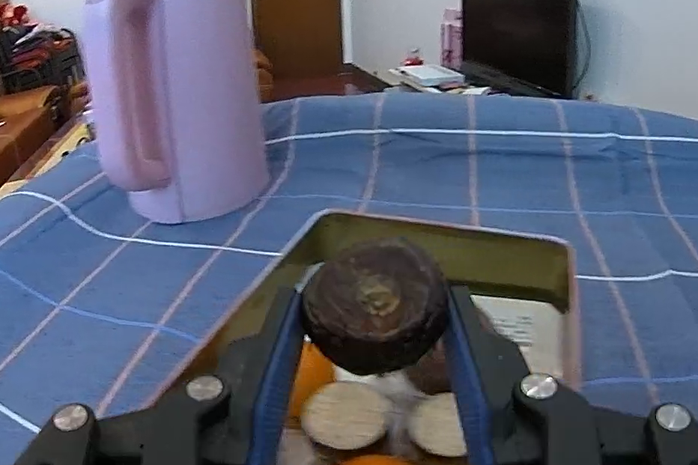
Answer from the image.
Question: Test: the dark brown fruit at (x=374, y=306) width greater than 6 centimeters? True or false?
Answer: False

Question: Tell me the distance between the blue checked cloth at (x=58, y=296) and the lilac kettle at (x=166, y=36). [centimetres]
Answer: About 20 centimeters

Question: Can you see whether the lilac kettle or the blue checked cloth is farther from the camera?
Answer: The lilac kettle

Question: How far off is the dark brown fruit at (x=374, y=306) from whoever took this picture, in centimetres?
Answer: About 10 centimeters

